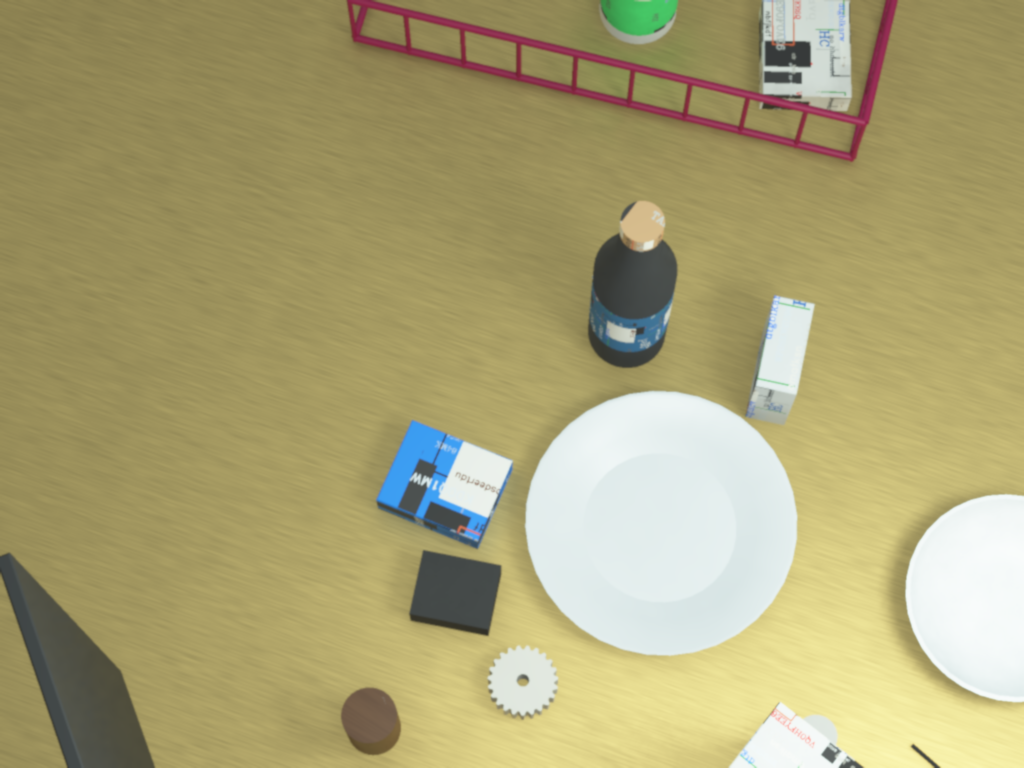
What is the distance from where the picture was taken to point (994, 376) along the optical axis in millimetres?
1743

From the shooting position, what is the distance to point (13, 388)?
5.713ft

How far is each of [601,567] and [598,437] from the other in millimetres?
98

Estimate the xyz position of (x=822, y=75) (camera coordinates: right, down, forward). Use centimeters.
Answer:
(24.4, -24.2, 178.7)

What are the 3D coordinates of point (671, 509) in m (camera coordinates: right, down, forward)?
(0.120, 0.094, 1.708)

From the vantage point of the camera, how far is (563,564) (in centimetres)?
168.6

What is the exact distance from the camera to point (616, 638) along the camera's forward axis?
5.451ft

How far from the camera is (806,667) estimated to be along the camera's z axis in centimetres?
167.6

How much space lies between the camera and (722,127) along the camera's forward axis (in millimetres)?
1798

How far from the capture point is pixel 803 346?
1.665 metres

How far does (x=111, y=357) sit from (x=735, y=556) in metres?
0.499

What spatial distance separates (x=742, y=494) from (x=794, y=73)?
340mm

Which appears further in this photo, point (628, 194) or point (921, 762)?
point (628, 194)

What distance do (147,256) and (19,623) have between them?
2.060 ft

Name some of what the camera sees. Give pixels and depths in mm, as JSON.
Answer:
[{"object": "block", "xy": [455, 593], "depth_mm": 1667}, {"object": "bottle", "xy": [632, 289], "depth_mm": 1597}]

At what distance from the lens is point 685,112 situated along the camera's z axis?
5.871 ft

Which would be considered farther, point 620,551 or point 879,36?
point 879,36
